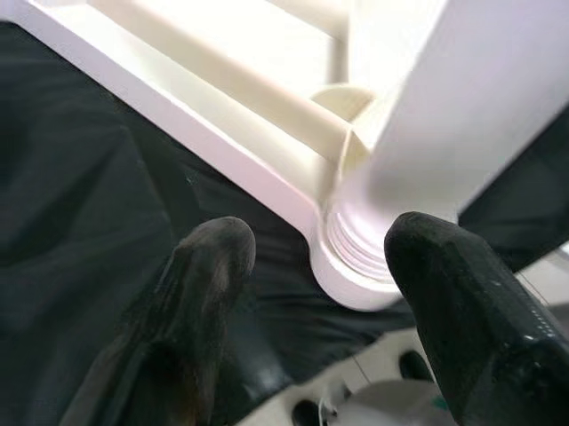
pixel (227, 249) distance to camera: 8.1 centimeters.
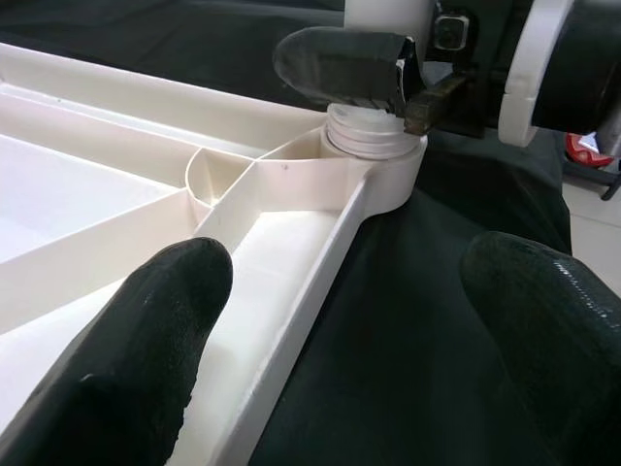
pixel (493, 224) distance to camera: 19.5 centimeters.
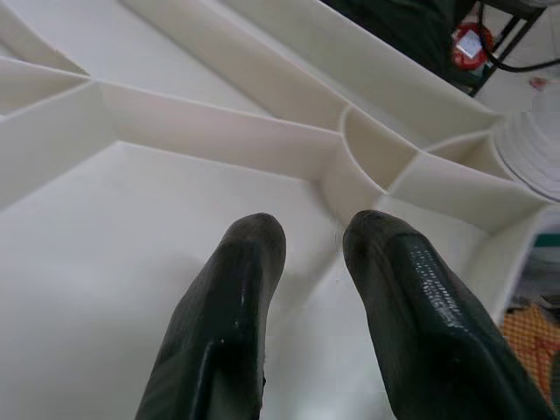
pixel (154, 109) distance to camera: 14.9 centimeters.
